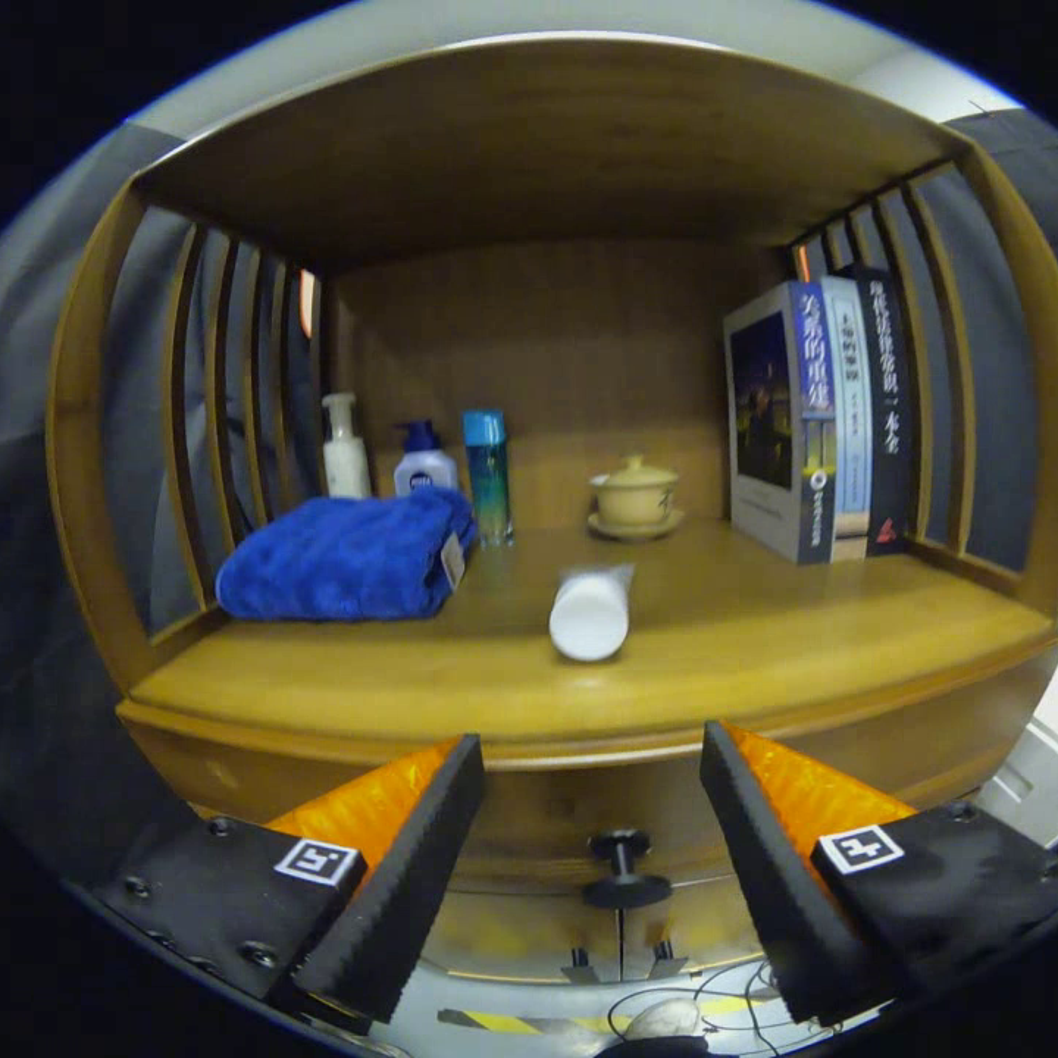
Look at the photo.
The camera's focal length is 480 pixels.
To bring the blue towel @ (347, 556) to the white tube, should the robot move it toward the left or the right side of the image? Right.
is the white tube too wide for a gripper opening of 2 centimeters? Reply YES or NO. YES.
